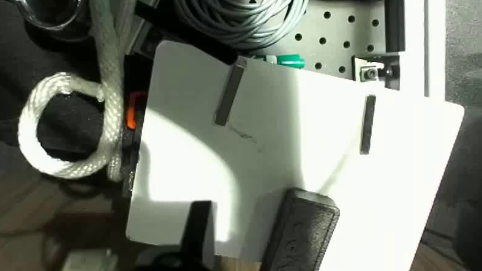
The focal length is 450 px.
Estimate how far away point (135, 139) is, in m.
0.440
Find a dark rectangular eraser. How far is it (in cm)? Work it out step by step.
Position in the image: (307, 216)
Edges: (270, 239), (322, 258)
Apparent size = √((322 − 270)² + (258 − 239)²) = 55 px
Actual size ≈ 5.5 cm
Distance = focal length × actual size / apparent size = 450 × 5.5 / 55 = 45.0 cm
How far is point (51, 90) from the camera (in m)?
0.448
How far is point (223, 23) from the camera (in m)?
0.430
